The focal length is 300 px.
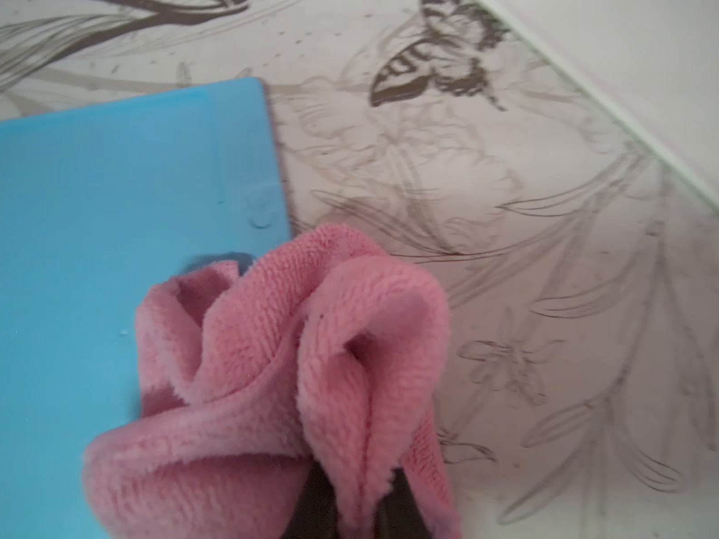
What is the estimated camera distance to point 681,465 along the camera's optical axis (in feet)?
0.43

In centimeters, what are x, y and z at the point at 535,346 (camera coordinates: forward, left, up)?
(13.5, -7.7, -3.2)

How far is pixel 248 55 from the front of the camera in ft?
0.47

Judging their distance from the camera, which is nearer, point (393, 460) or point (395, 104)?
point (393, 460)

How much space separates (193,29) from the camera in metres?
0.14

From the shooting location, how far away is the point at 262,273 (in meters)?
0.09

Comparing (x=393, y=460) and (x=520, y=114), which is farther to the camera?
(x=520, y=114)

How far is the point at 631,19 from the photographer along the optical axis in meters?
0.16

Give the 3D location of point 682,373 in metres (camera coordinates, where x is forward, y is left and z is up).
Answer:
(0.138, -0.144, -0.043)

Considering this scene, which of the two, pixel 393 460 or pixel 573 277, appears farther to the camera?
pixel 573 277

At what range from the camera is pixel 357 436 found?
67 millimetres

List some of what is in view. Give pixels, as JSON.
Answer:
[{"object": "bunched pink cloth", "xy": [286, 373]}]

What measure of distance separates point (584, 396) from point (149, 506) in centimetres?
16.1

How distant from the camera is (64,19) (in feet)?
0.46

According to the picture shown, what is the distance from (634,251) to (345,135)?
5.73 inches

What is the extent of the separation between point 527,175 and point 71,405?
0.712ft

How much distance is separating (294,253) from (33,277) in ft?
0.39

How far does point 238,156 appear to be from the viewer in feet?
0.45
